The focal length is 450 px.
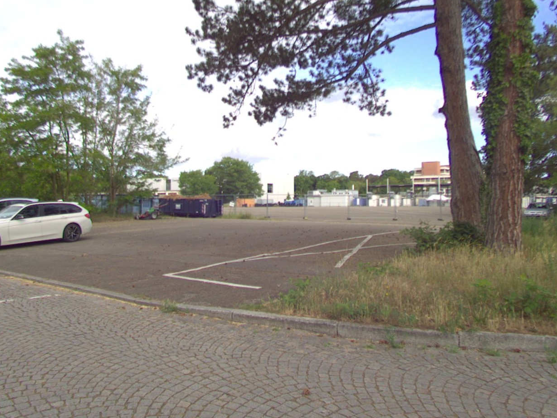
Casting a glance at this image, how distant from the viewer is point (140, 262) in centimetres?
1096

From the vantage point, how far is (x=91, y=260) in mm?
11431

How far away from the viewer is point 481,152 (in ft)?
33.1

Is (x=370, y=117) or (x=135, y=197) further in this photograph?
(x=135, y=197)

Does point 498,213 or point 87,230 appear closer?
point 498,213

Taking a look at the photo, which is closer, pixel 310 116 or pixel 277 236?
pixel 310 116

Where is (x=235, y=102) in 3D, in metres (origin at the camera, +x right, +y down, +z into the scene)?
(-1.39, -3.29, 14.24)

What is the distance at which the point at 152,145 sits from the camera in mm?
27615

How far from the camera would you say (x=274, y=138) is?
14.8 m

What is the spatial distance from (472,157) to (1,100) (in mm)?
23842

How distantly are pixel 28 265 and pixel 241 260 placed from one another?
17.5 ft

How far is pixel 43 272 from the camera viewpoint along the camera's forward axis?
976 cm

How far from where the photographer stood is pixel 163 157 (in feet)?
94.1

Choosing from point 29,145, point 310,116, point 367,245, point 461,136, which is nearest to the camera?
point 461,136

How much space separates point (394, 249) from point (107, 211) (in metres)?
21.7

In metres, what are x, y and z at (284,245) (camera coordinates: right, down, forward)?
(0.14, 1.08, 13.86)

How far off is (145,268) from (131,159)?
2337 cm

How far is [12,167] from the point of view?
22466mm

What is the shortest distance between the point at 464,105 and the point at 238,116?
6434mm

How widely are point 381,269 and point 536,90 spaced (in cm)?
479

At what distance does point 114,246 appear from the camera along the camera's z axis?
46.6ft

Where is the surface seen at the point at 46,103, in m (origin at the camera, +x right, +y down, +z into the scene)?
(-12.52, -5.55, 23.30)

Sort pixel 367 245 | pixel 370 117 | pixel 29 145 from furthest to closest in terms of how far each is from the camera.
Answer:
pixel 29 145 → pixel 370 117 → pixel 367 245
